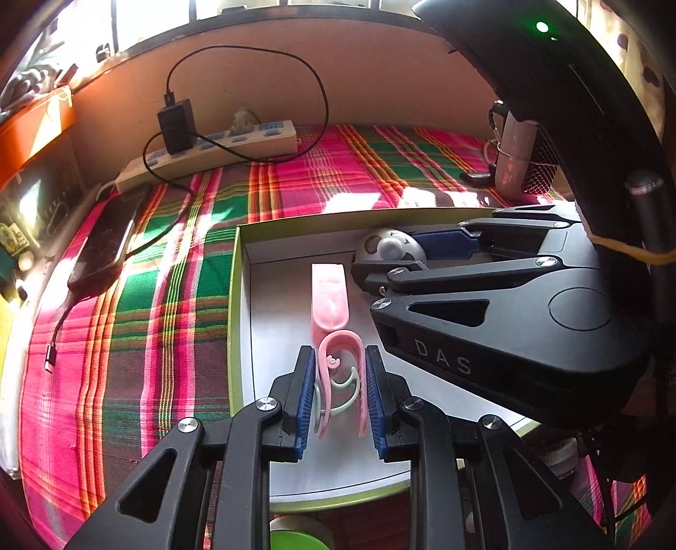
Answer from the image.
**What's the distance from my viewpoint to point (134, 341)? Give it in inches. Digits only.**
5.2

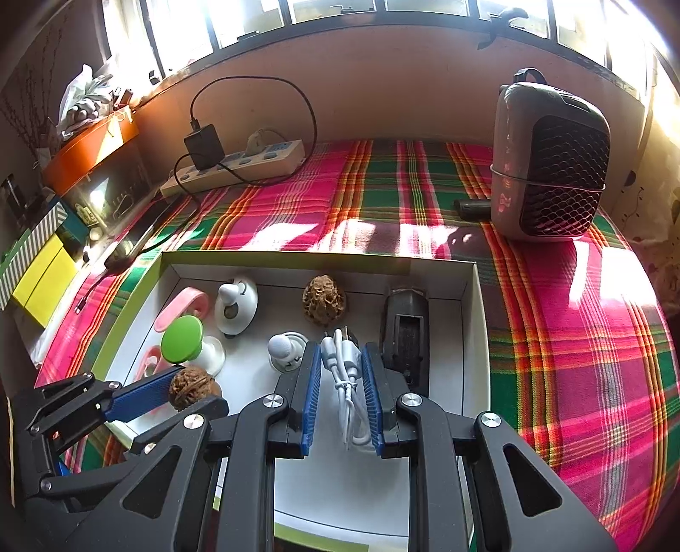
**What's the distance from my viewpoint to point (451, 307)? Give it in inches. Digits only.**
6.0

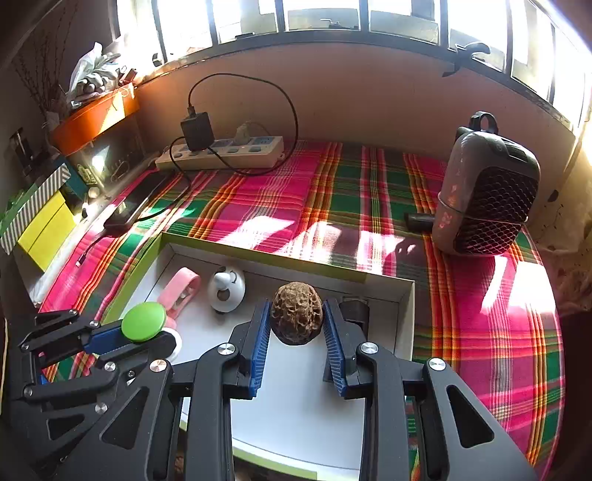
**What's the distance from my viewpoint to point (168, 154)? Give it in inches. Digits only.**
15.2

